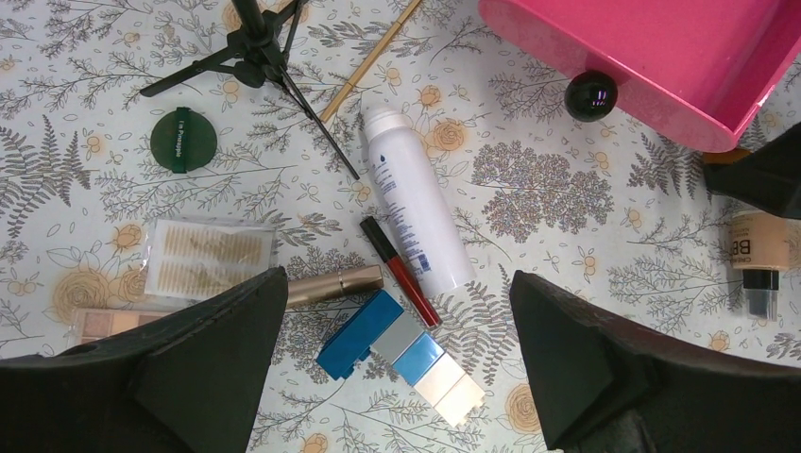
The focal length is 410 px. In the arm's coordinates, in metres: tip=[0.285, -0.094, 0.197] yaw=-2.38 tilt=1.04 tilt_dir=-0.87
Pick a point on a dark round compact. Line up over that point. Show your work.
Dark round compact: pixel (182, 140)
Spot straight below the gripper: (378, 289)
Offset right in the image ≈ -0.156 m
Offset up in the image ≈ 0.118 m
Image right, in the arm's axes = (cos(yaw), sin(yaw)) = (cos(-2.38), sin(-2.38)) = (-0.724, -0.690)
Image up, in the arm's axes = (-sin(yaw), cos(yaw)) = (0.690, -0.724)
Move = offset right × image right + offset up × image up = -0.156 × (-0.724, -0.690) + 0.118 × (0.690, -0.724) = (0.194, 0.022) m
New position = tip + move = (0.285, -0.094) + (0.194, 0.022) = (0.479, -0.072) m
Distance to move = √(0.194² + 0.022²) = 0.195 m
Already lined up (within 0.02 m)? 0.195 ≥ 0.02, so no
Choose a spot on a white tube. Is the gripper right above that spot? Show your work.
White tube: pixel (416, 222)
Spot straight below the gripper: (378, 289)
Offset right in the image ≈ 0.029 m
Offset up in the image ≈ 0.050 m
Image right, in the arm's axes = (cos(yaw), sin(yaw)) = (cos(-2.38), sin(-2.38)) = (-0.724, -0.690)
Image up, in the arm's axes = (-sin(yaw), cos(yaw)) = (0.690, -0.724)
Move = offset right × image right + offset up × image up = 0.029 × (-0.724, -0.690) + 0.050 × (0.690, -0.724) = (0.014, -0.056) m
New position = tip + move = (0.285, -0.094) + (0.014, -0.056) = (0.299, -0.150) m
Distance to move = √(0.014² + (-0.056)²) = 0.058 m
Lined up (within 0.02 m)? 0.058 ≥ 0.02, so no
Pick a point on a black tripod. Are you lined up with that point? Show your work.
Black tripod: pixel (255, 57)
Spot straight below the gripper: (378, 289)
Offset right in the image ≈ -0.088 m
Offset up in the image ≈ 0.160 m
Image right, in the arm's axes = (cos(yaw), sin(yaw)) = (cos(-2.38), sin(-2.38)) = (-0.724, -0.690)
Image up, in the arm's axes = (-sin(yaw), cos(yaw)) = (0.690, -0.724)
Move = offset right × image right + offset up × image up = -0.088 × (-0.724, -0.690) + 0.160 × (0.690, -0.724) = (0.174, -0.055) m
New position = tip + move = (0.285, -0.094) + (0.174, -0.055) = (0.459, -0.149) m
Distance to move = √(0.174² + (-0.055)²) = 0.182 m
Lined up (within 0.02 m)? 0.182 ≥ 0.02, so no
